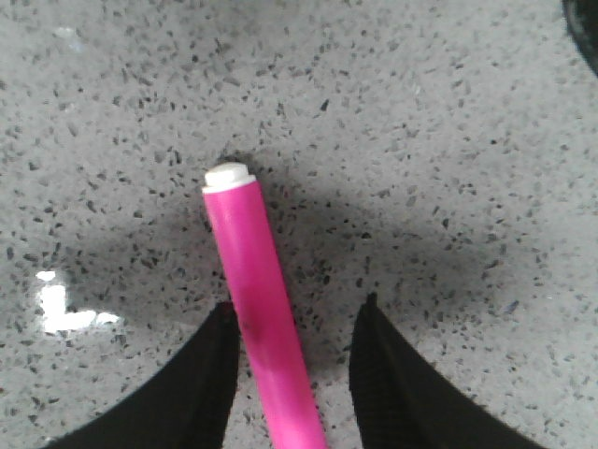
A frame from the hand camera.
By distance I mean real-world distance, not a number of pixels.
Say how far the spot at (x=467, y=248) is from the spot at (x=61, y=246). 12.4 centimetres
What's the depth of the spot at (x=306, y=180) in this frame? 14.1 centimetres
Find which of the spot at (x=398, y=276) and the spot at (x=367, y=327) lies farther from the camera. The spot at (x=398, y=276)
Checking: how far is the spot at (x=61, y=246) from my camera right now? 13.3 centimetres
